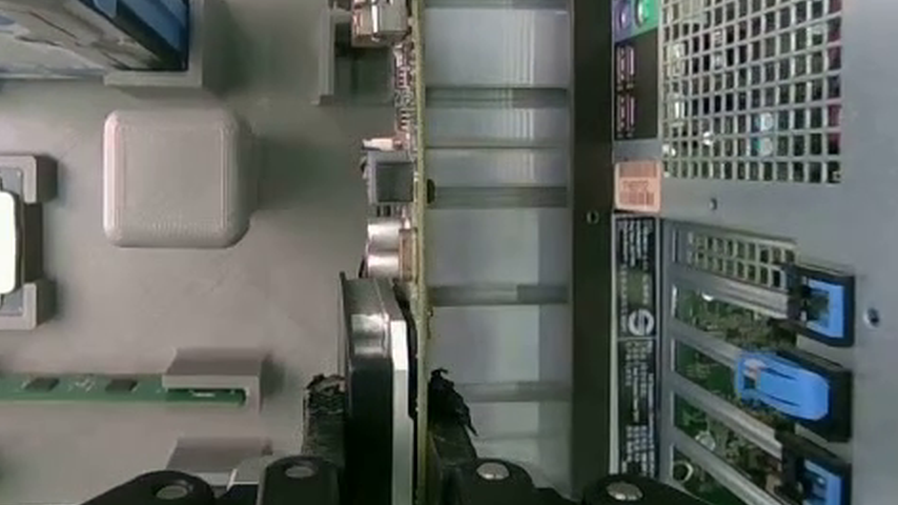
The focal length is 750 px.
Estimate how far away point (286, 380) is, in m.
0.298
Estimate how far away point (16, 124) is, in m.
0.288
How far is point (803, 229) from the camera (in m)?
0.174
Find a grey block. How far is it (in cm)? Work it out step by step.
Location: (178, 155)
Edge pixels: (103, 172), (254, 172)
Span in pixels = 254 - 103 = 151 px
Actual span: about 3.1 cm
Depth = focal length * actual span / span in pixels = 750 * 3.1 / 151 = 15.4 cm
